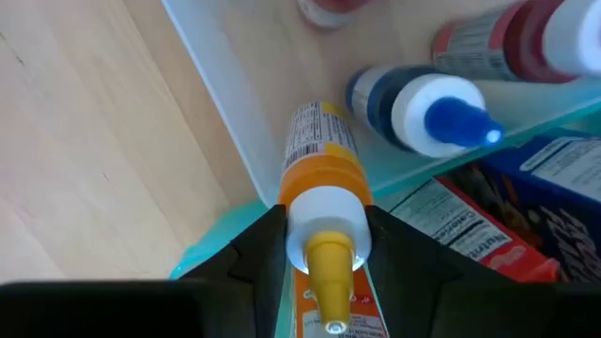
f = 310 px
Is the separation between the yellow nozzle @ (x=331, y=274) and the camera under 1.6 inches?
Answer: No
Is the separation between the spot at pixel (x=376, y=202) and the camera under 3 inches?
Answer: No
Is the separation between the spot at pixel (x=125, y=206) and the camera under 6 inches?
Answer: No
